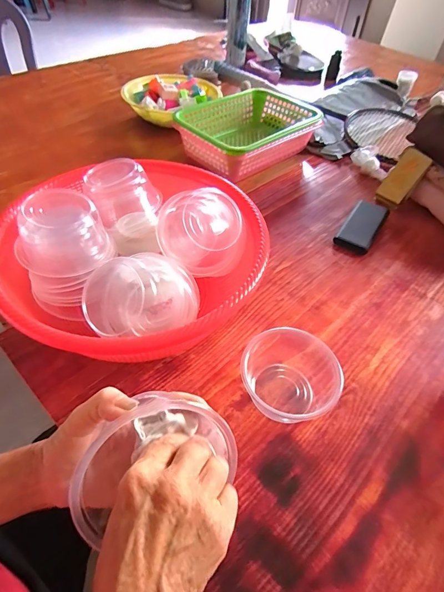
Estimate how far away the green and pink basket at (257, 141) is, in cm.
80.4
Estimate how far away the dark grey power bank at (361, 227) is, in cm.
67.5
